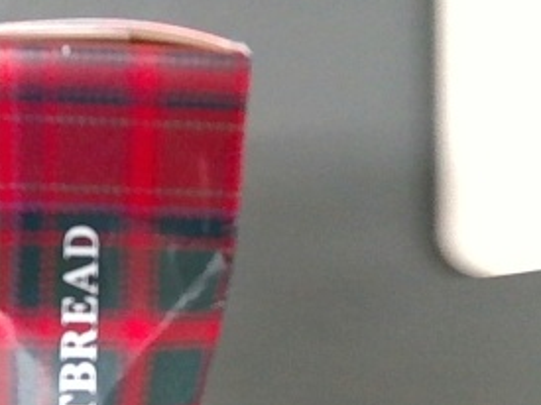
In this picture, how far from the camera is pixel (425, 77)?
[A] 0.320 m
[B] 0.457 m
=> [B]
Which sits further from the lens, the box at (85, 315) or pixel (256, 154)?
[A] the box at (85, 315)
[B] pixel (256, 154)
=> [B]
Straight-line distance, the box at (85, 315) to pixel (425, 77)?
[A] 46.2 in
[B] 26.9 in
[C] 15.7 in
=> [C]
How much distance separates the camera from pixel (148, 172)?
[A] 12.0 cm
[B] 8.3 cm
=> [B]
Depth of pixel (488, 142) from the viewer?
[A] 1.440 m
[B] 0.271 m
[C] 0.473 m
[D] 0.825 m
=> [C]
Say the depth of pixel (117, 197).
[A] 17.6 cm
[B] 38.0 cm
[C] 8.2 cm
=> [C]
